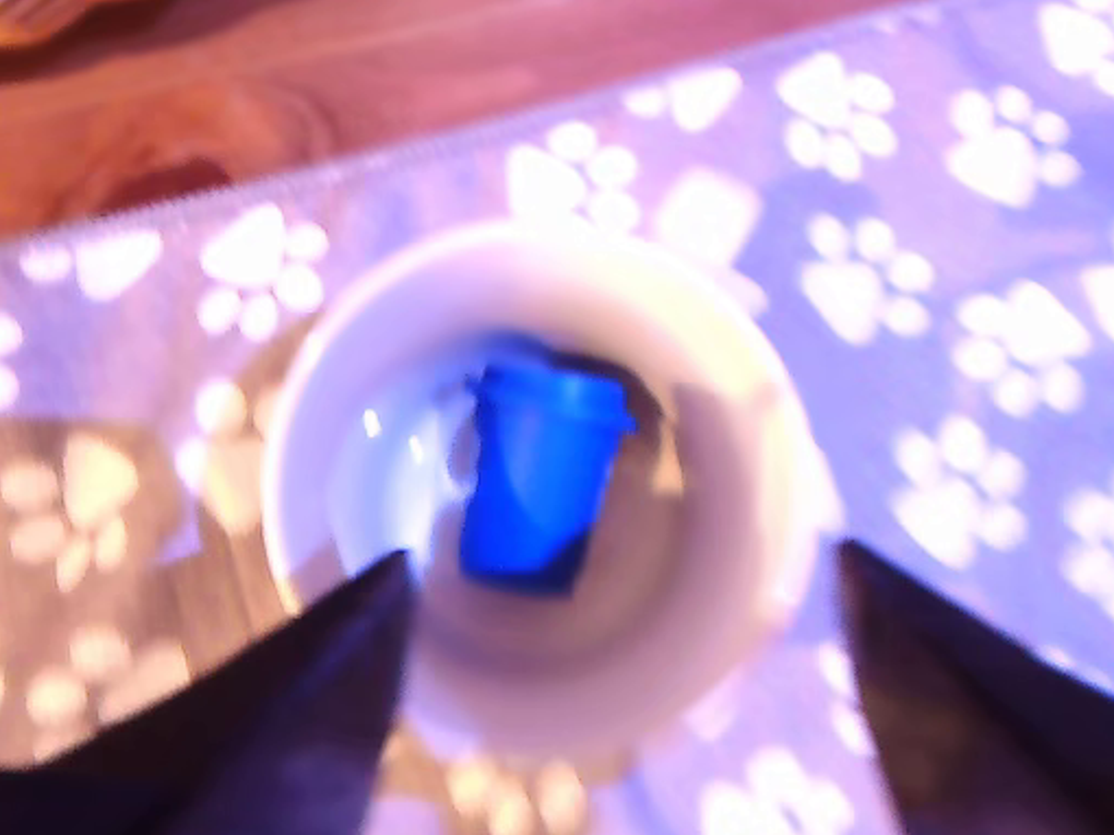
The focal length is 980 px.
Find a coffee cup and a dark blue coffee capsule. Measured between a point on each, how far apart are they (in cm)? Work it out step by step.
Coffee cup: pixel (741, 499), depth: about 16.2 cm
Dark blue coffee capsule: pixel (538, 473), depth: about 19.3 cm
Gap in the image plane: about 3.5 cm
Depth gap = 19.3 - 16.2 = 3.1 cm
Distance = sqrt(gap in the image plane^2 + depth gap^2) = sqrt(3.5^2 + 3.1^2) = 4.7 cm
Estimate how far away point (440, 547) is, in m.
0.20
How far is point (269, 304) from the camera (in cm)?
22.1
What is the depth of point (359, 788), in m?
0.11
